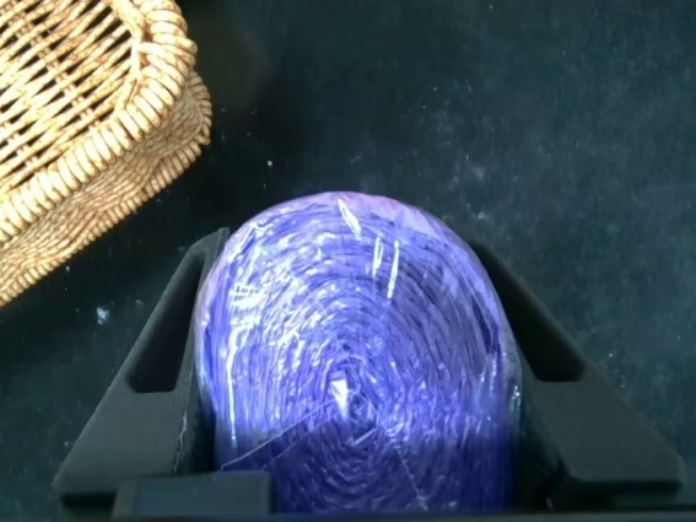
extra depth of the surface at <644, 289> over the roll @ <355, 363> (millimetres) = 139
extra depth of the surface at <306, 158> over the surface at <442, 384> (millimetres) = 110
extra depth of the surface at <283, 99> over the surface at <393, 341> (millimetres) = 109
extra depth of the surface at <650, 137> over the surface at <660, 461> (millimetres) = 141
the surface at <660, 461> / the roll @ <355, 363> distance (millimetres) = 42
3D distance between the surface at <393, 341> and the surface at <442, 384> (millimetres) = 10
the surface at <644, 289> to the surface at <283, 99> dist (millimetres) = 169
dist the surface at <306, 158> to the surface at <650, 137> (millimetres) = 144
